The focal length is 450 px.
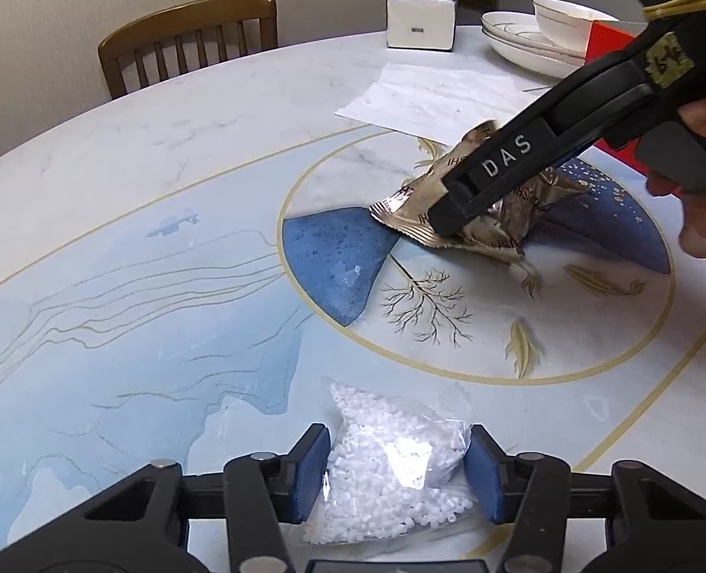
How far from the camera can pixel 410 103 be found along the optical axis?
0.38 m

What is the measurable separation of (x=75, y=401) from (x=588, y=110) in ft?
0.81

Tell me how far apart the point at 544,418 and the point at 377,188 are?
182 mm

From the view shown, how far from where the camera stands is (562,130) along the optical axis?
136mm

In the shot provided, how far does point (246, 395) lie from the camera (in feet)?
0.61

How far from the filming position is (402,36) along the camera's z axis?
52.2 centimetres

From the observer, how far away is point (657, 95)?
115mm

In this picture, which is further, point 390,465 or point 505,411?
point 505,411

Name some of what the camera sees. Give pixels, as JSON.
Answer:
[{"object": "foil packet", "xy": [492, 221]}]

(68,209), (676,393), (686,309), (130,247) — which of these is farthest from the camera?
(68,209)

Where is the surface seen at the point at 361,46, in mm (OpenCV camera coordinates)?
(5, -320, 543)

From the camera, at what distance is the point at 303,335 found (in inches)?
8.17

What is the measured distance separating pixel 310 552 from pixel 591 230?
9.44 inches

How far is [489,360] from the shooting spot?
0.627 feet

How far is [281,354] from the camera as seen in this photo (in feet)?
0.66

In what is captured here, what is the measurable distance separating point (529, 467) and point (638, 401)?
0.11m

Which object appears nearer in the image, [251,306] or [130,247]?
[251,306]

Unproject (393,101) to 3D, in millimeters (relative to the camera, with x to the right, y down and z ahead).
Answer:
(34, -169, 388)
